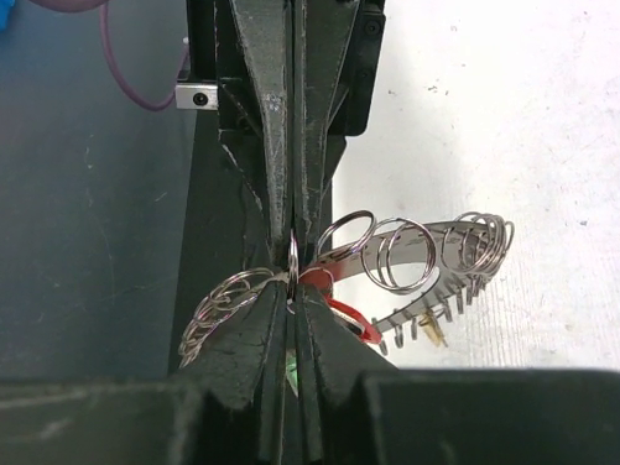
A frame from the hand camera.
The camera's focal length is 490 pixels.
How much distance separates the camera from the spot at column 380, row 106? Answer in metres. Approx. 0.517 metres
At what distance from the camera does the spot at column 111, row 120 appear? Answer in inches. Approx. 23.6 inches
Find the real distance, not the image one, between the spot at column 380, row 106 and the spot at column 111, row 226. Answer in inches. Approx. 12.6 inches
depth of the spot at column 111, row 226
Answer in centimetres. Approx. 53.5 centimetres
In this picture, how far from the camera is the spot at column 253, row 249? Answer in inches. Approx. 19.0 inches
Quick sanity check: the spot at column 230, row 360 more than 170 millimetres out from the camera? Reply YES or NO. NO
